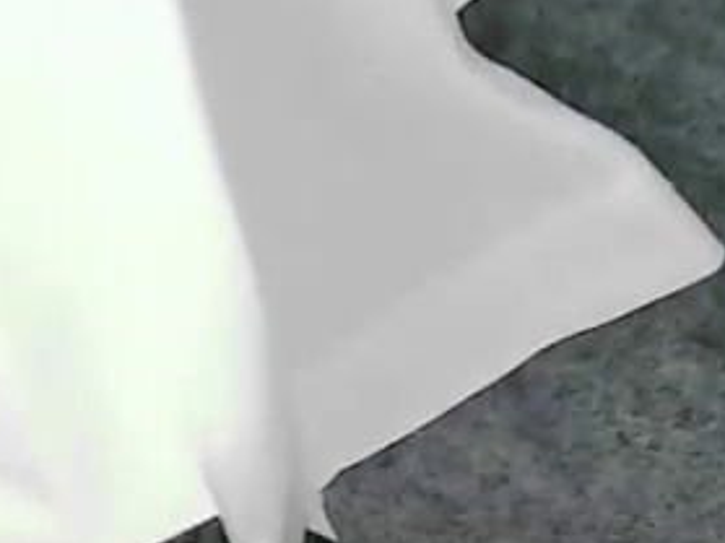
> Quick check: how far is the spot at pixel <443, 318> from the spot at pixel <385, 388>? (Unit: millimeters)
14 millimeters.
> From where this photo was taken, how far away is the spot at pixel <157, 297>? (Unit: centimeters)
13.9 centimeters.
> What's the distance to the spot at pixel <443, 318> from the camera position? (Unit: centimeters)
15.3 centimeters.
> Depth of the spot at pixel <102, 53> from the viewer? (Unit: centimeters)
13.3 centimeters.
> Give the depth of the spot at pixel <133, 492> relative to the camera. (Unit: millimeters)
152 millimeters.
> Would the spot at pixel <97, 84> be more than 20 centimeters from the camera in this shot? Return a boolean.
False
